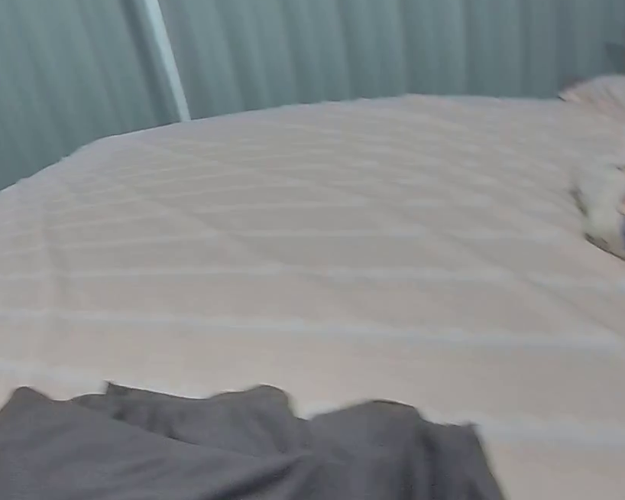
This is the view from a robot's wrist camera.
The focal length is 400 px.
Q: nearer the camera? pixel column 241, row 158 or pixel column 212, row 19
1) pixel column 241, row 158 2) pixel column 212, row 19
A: 1
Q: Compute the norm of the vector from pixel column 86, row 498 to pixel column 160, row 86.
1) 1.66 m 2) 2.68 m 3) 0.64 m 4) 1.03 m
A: 1
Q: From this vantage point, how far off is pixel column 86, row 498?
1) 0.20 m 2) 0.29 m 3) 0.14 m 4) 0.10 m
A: 3
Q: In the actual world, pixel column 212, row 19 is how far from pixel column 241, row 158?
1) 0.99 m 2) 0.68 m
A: 1
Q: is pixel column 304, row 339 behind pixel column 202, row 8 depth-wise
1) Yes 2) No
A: 2
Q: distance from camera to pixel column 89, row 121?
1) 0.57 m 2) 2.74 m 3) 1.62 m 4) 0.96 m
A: 3
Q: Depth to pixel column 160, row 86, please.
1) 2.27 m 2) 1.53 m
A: 2
